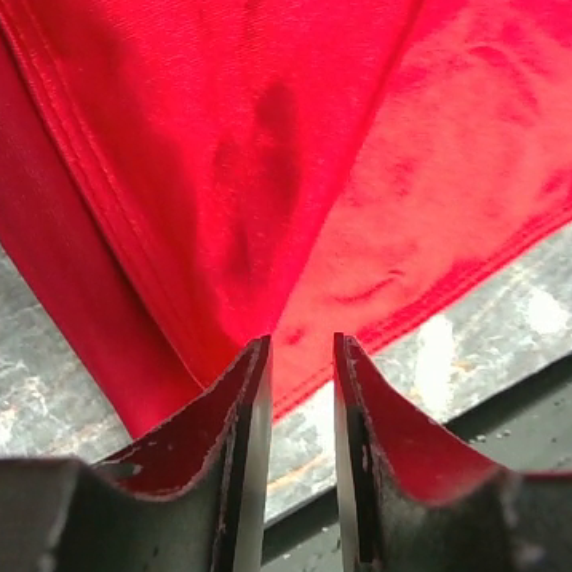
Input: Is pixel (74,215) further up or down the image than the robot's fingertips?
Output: up
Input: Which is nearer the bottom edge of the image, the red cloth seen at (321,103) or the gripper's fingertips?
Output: the gripper's fingertips
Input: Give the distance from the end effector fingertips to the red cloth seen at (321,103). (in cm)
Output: 6.1
